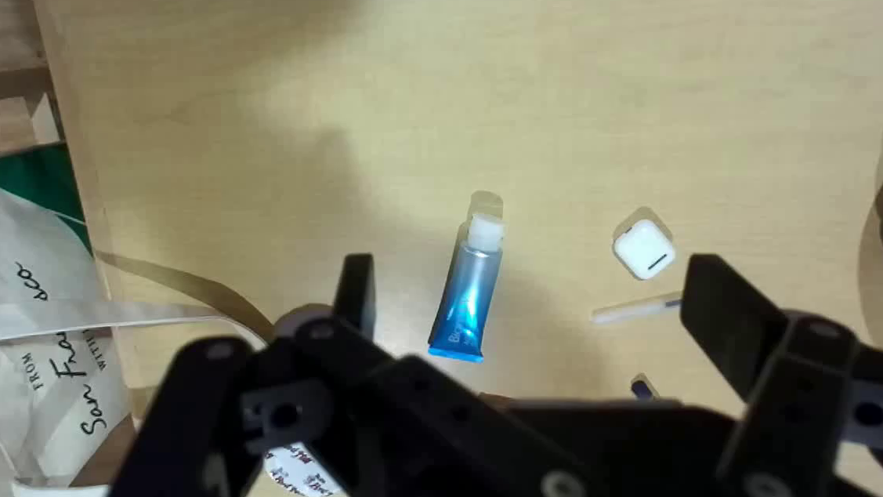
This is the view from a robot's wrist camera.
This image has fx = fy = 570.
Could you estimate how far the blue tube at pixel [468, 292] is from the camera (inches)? around 21in
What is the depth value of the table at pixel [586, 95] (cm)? around 50cm
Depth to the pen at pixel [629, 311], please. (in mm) around 571mm
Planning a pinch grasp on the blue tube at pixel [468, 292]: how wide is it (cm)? around 4cm
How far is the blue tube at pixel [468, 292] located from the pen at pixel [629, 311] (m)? around 0.17m
